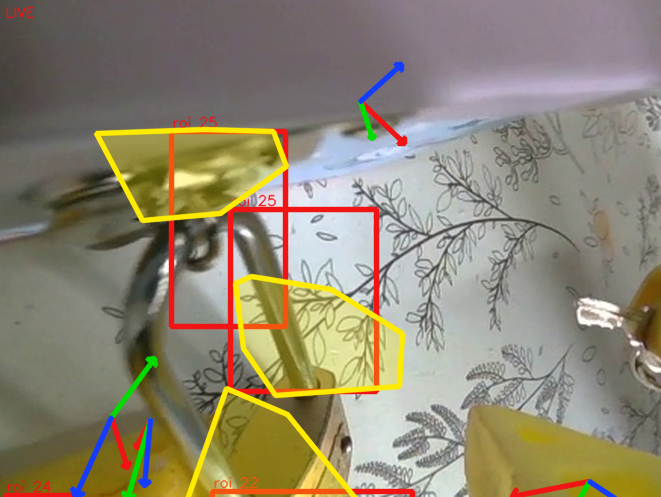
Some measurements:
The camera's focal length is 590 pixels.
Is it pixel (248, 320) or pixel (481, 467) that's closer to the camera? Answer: Pixel (481, 467)
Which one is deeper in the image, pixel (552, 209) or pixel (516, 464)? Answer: Pixel (552, 209)
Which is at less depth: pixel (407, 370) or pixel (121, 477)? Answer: Pixel (121, 477)
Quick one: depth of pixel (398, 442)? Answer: 136mm
